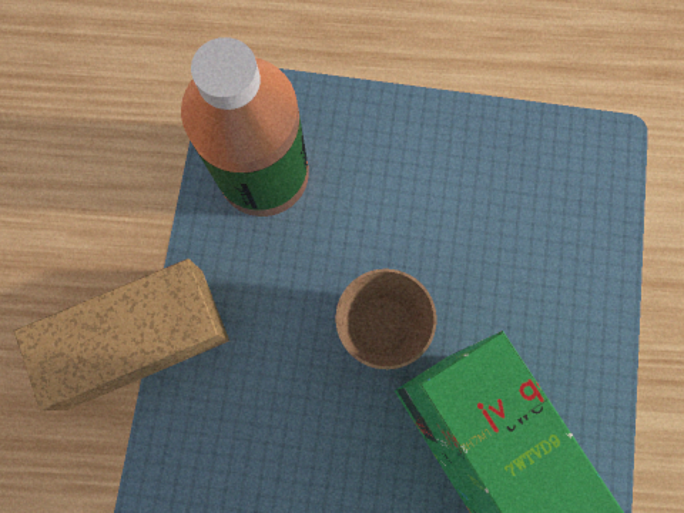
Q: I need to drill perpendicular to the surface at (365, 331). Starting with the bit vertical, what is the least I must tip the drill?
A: 1 degree
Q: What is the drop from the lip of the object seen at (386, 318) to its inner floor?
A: 3.9 centimetres
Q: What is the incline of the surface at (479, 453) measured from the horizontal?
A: 0 degrees
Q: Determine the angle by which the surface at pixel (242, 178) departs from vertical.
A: 0 degrees
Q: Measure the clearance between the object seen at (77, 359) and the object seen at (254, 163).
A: 4.6 centimetres
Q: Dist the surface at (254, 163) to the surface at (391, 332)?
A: 14.1 centimetres
